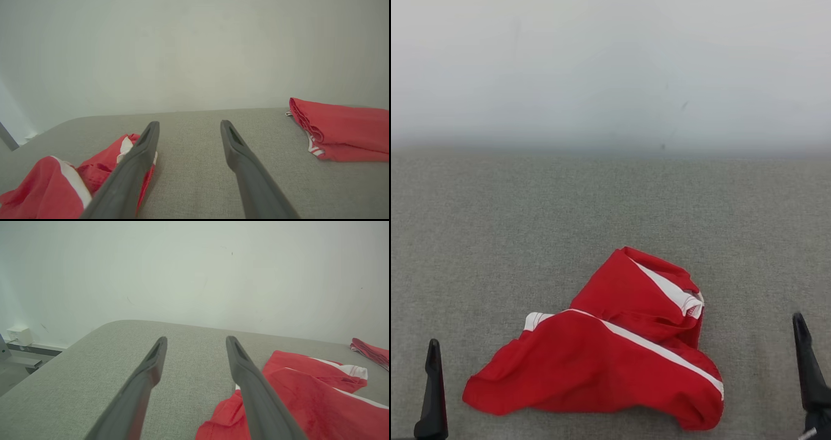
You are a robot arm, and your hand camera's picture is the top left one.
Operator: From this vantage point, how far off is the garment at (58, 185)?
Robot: Estimated at 17.4 cm.
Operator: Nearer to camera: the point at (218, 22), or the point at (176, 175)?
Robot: Pretty sure it's the point at (176, 175).
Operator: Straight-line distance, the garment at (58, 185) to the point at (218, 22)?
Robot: They're about 55.5 cm apart.
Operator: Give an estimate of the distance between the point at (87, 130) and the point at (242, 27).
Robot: Close to 57.2 cm.
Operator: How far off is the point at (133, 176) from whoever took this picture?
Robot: 6.7 cm, roughly.
